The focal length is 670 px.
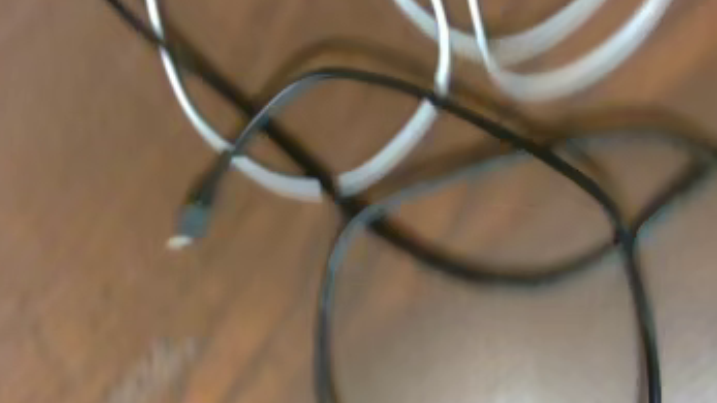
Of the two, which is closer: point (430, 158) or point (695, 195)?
point (695, 195)

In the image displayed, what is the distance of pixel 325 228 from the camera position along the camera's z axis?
0.28m

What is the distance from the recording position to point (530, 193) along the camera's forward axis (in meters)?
0.25

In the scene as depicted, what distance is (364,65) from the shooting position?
264mm

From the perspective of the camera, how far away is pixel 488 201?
25.6cm

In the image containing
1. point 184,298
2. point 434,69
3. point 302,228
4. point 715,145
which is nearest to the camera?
point 715,145

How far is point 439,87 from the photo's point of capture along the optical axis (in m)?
0.26

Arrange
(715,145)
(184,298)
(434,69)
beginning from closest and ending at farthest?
1. (715,145)
2. (434,69)
3. (184,298)

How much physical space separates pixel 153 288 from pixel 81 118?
3.23 inches

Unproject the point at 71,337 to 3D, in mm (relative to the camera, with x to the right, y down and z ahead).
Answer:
(-139, 67, 330)

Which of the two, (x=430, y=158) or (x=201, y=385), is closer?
(x=430, y=158)

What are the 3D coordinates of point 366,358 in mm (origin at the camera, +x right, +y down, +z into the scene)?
(4, 67, 282)

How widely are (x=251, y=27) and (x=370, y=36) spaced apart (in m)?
0.05

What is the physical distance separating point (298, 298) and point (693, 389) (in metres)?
0.16

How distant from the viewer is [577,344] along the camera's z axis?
0.830ft

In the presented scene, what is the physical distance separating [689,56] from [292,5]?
14.8cm

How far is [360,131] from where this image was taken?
0.880 feet

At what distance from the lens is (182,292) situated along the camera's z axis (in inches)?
12.03

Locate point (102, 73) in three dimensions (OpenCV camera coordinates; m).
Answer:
(-0.111, -0.055, 0.301)

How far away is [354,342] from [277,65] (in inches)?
4.66

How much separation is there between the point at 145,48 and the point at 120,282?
0.11m

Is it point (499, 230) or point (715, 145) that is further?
point (499, 230)

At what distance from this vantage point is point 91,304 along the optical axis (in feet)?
1.06
